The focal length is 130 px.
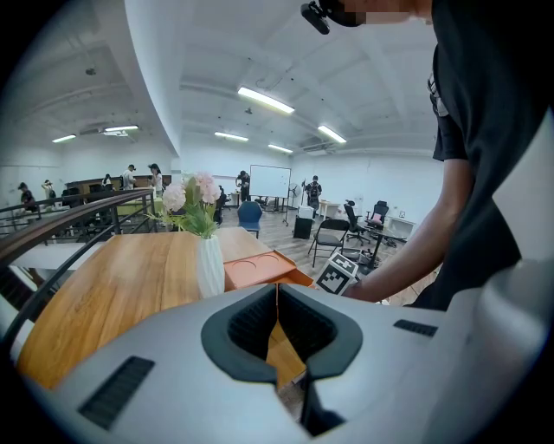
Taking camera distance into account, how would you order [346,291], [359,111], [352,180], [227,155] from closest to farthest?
1. [346,291]
2. [359,111]
3. [352,180]
4. [227,155]

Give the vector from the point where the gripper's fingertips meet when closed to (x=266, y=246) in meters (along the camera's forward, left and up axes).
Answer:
(0.683, 0.076, -0.113)

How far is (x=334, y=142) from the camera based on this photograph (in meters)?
4.775

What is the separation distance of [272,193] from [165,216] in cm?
382.1

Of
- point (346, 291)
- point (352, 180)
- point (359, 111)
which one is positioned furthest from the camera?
point (352, 180)

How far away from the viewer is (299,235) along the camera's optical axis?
129.65 inches

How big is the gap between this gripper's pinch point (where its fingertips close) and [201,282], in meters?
0.279

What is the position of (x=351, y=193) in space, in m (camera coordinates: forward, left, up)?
(4.857, -2.999, 1.055)

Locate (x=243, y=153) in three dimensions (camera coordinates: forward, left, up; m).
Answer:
(5.754, 1.596, 3.186)

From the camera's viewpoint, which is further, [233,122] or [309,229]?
[233,122]

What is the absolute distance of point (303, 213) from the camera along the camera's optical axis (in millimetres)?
3201

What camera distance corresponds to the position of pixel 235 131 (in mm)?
4787

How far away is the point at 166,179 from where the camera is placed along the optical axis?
429.9cm

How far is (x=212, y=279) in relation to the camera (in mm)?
283

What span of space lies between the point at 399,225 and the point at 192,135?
8.765m

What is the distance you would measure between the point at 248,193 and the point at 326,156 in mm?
4185

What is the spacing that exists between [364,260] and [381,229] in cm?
67.5

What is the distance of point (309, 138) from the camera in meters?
5.210

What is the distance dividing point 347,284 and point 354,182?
5.660 metres

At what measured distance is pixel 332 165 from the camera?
536.4cm

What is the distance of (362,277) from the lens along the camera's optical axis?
185.5cm

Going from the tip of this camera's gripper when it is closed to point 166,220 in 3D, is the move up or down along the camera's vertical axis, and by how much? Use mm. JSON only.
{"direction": "up", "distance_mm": 52}

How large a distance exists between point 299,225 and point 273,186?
4.827ft

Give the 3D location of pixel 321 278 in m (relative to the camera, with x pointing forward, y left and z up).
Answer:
(0.262, -0.096, -0.128)

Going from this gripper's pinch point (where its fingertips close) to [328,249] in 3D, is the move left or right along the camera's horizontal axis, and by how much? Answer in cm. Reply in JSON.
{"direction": "right", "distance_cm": 113.5}

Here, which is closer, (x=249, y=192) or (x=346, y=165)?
(x=249, y=192)

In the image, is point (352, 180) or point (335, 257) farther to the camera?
point (352, 180)
